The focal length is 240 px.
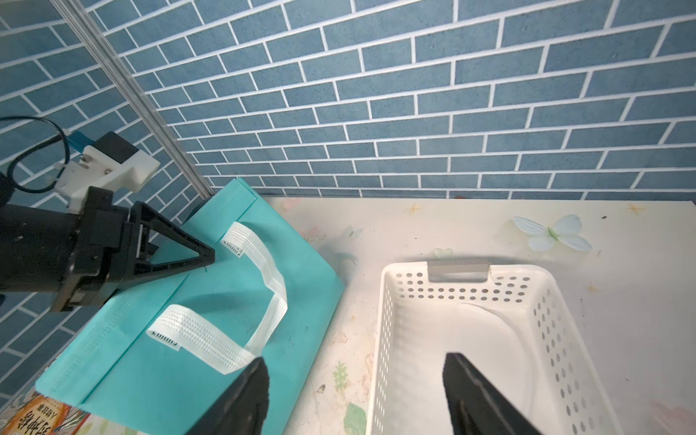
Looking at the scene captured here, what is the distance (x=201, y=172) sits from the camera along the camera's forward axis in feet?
2.635

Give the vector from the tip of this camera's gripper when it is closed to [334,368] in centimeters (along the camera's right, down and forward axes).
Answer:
(-2.6, 14.9, 26.8)

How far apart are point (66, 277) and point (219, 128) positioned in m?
0.576

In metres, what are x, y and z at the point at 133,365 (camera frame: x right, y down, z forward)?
(-0.195, 0.116, 0.217)

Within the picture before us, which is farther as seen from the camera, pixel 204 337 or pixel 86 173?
pixel 204 337

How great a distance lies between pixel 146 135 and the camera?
2.223 ft

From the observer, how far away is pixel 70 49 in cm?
53.4

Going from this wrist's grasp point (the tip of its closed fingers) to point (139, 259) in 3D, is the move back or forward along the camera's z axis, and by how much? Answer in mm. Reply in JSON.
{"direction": "forward", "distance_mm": 109}

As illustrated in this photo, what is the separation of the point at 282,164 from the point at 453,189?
450 millimetres

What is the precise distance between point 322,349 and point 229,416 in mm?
347

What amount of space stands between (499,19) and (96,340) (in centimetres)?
58.0

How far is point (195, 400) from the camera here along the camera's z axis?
24.0 cm

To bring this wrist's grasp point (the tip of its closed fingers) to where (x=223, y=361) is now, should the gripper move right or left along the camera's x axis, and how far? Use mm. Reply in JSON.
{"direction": "left", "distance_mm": 133}

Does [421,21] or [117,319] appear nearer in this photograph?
[117,319]

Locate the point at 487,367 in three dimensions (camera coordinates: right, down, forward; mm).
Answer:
(179, 175, 321)

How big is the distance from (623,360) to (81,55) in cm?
110.0

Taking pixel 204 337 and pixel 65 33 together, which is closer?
pixel 204 337

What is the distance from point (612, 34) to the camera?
1.052 ft

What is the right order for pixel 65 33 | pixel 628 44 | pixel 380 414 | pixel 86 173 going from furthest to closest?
1. pixel 65 33
2. pixel 628 44
3. pixel 380 414
4. pixel 86 173

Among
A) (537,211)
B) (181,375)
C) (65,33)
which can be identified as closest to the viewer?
(181,375)

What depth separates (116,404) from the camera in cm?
20.8

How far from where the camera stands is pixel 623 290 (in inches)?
13.72

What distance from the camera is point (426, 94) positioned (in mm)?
449

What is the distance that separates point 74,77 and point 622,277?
3.617 ft

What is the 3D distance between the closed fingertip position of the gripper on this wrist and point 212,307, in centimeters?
22.4

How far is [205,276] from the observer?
258mm

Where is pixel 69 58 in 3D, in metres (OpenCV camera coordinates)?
(-0.616, -0.340, 0.534)
